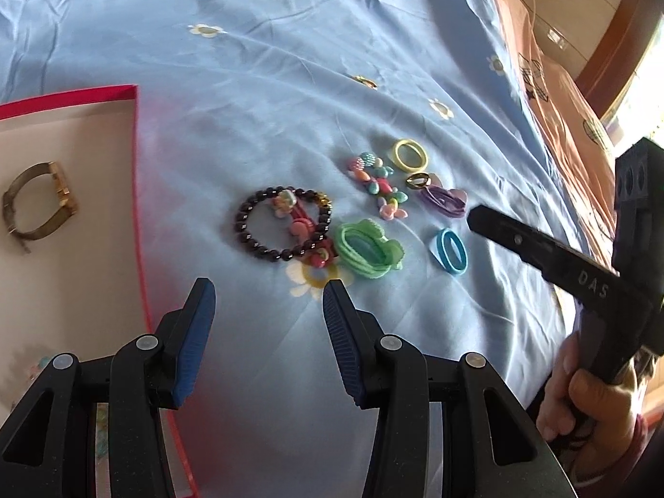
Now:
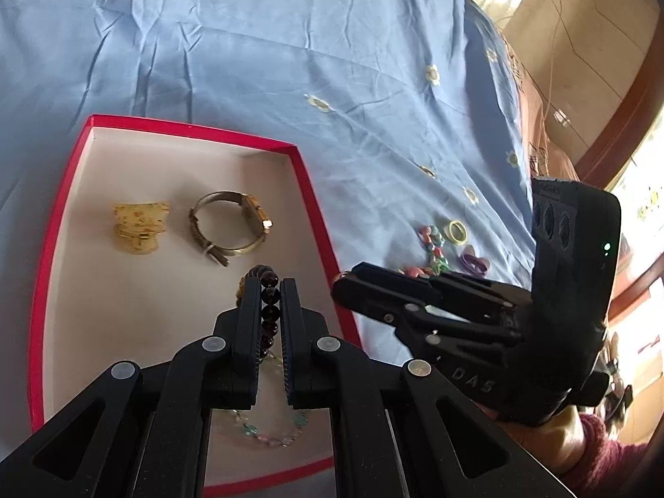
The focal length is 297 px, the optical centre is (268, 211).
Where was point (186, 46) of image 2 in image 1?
[56, 19]
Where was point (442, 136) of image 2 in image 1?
[398, 44]
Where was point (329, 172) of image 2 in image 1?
[191, 104]
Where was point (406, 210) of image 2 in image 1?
[320, 134]
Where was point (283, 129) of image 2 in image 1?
[140, 69]
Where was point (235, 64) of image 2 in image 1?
[107, 18]
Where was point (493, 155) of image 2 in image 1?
[471, 63]
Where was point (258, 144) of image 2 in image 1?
[92, 98]
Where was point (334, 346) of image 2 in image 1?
on the gripper
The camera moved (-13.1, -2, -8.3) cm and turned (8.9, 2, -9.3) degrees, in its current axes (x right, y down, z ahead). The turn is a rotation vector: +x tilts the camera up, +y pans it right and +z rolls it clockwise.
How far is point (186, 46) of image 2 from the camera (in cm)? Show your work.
Same point in image 1: (56, 19)
Lens distortion: too large to triangulate
Depth by eye ≈ 36.8 cm
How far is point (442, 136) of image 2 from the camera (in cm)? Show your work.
Same point in image 1: (398, 44)
Lens distortion: too large to triangulate
Depth by eye ≈ 55.5 cm
